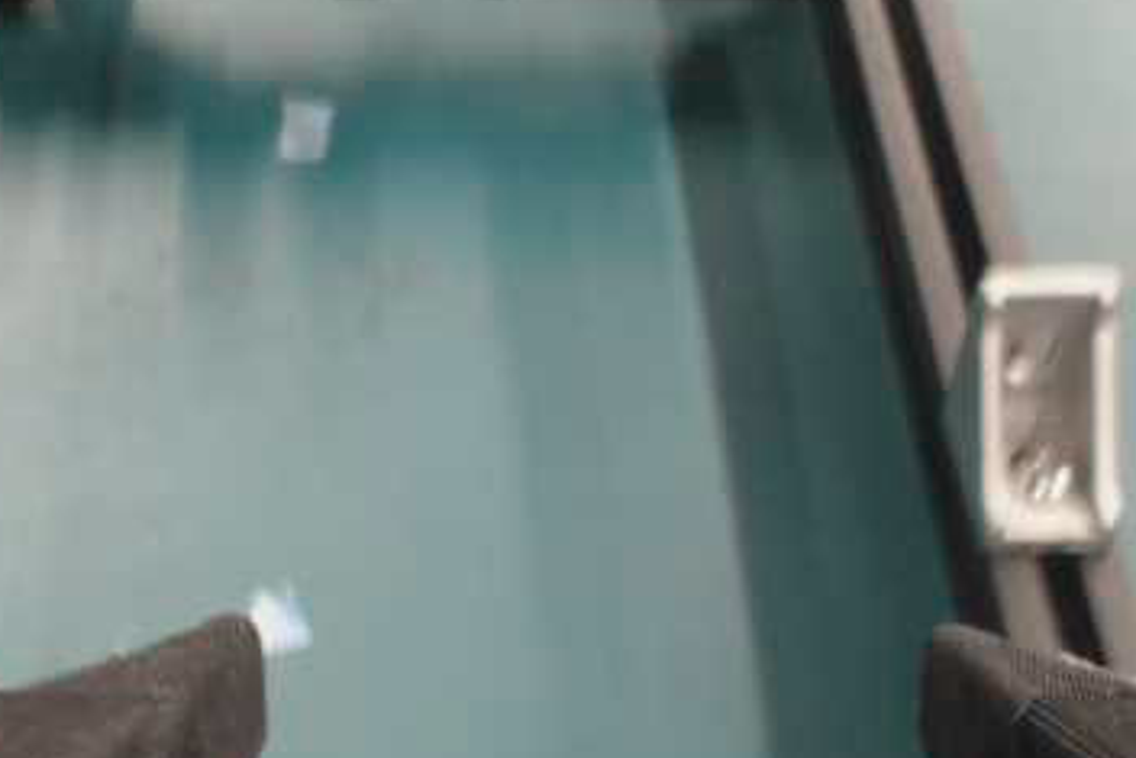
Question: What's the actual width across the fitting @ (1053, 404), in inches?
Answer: 0.9 in or so.

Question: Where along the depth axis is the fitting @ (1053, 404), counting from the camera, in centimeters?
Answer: 29.5 cm or so.

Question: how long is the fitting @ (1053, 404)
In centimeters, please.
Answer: 3.9 cm end to end.

